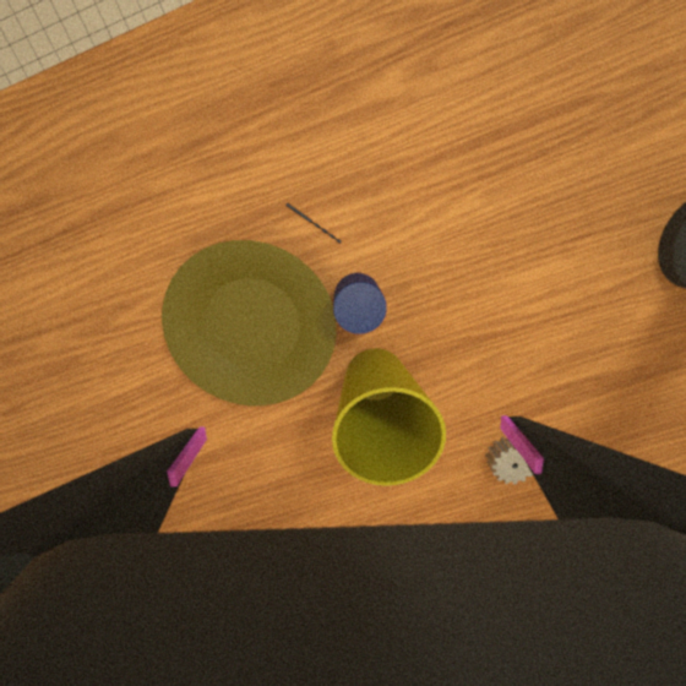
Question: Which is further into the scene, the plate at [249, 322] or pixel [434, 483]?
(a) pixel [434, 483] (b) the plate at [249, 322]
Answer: (a) pixel [434, 483]

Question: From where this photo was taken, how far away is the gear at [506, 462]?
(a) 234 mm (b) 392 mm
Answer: (b) 392 mm

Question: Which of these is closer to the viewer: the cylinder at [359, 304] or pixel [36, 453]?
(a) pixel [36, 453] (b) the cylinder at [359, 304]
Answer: (b) the cylinder at [359, 304]

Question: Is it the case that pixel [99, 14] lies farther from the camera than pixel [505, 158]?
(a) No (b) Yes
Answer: (b) Yes

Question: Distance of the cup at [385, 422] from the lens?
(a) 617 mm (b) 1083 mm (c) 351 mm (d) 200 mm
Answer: (c) 351 mm

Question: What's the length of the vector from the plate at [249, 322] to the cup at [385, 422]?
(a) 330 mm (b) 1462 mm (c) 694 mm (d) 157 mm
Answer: (d) 157 mm

